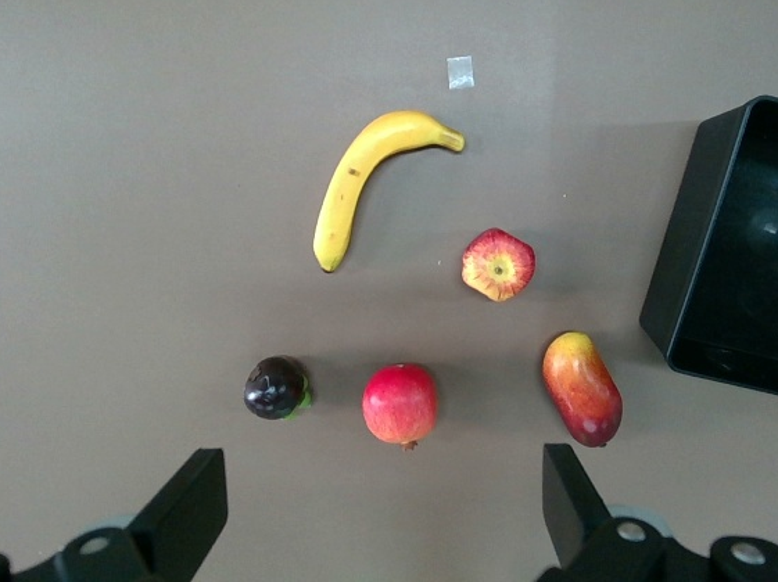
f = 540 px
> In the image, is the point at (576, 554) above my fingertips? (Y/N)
N.
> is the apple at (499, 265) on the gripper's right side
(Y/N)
Y
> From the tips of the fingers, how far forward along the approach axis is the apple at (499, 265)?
13.0 in from the fingertips.
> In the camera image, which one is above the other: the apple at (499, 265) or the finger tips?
The apple at (499, 265) appears above the finger tips in the camera image.
